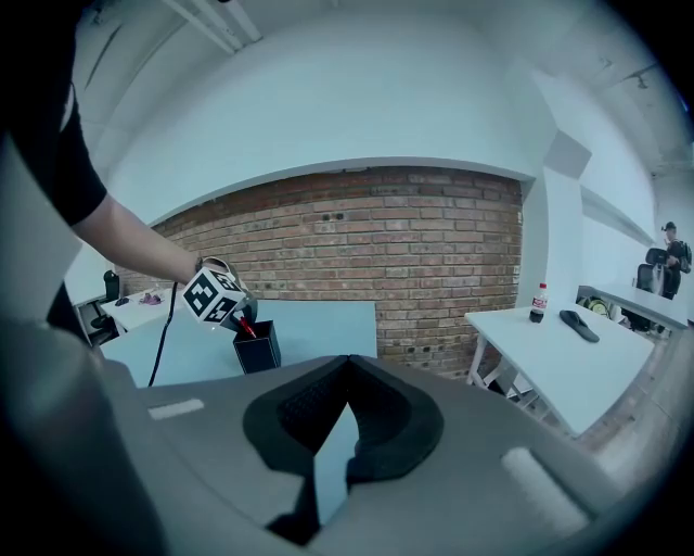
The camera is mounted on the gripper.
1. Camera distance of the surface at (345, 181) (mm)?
Depth: 732 mm.
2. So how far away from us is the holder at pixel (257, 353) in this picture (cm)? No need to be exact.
Depth: 32 cm.
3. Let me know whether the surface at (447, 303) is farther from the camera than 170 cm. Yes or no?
no
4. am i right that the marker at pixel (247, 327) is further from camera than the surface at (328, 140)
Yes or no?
no
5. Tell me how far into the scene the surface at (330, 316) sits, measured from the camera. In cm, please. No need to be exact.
It's 67 cm away.
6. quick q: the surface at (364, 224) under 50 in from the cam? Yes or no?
yes
